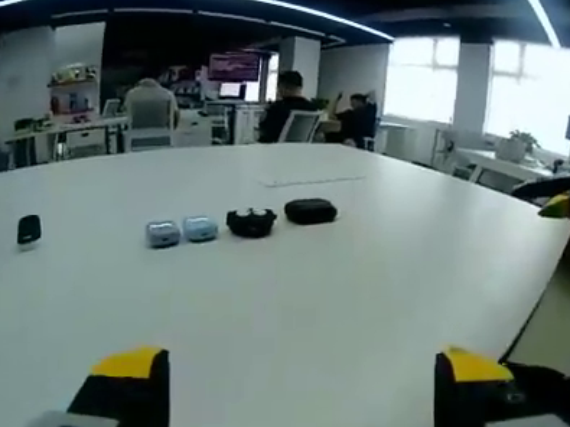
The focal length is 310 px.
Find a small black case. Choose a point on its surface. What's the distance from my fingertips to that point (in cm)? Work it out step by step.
Where the fingertips would meet: at (295, 327), depth ≈ 12.4 cm
Small black case: at (305, 212), depth ≈ 49.8 cm
Ahead = object depth − fingertip depth = 49.8 − 12.4 = 37.4 cm
Right of the fingertips ≈ 0.9 cm
Down from the fingertips ≈ -4.6 cm
Total distance = √(ahead² + right² + down²) = √(37.4² + 0.9² + (-4.6)²) = 37.7 cm
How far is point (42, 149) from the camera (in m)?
3.21
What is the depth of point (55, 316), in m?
0.22
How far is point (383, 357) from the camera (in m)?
0.24
